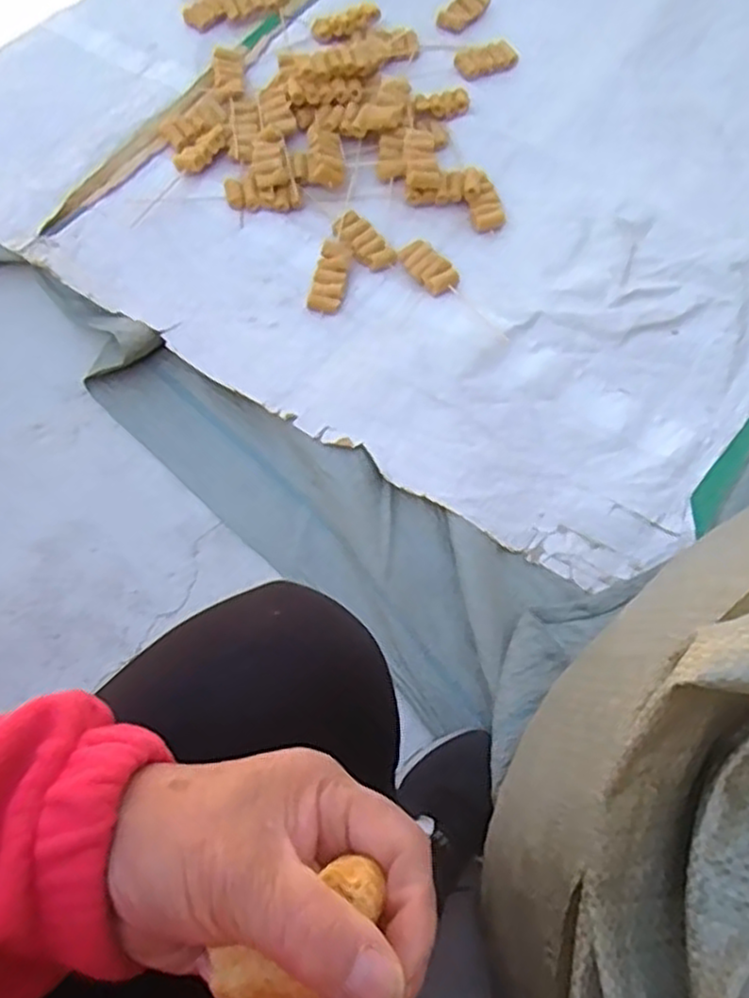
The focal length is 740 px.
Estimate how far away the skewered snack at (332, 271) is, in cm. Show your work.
Edge pixels: (340, 242), (321, 314)
Actual size ~ 9.4 cm
Size in pixels = sqrt((340 - 321)**2 + (314 - 242)**2) = 74 px
Depth = focal length * actual size / size in pixels = 740 * 9.4 / 74 = 94.0 cm
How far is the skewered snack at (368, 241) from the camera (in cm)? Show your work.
Edge pixels: (339, 217), (388, 268)
Actual size ~ 9.2 cm
Size in pixels = sqrt((388 - 339)**2 + (268 - 217)**2) = 71 px
Depth = focal length * actual size / size in pixels = 740 * 9.2 / 71 = 95.9 cm
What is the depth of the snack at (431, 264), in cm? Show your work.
Edge pixels: (406, 245), (451, 291)
Actual size ~ 8.0 cm
Size in pixels = sqrt((451 - 406)**2 + (291 - 245)**2) = 64 px
Depth = focal length * actual size / size in pixels = 740 * 8.0 / 64 = 92.5 cm
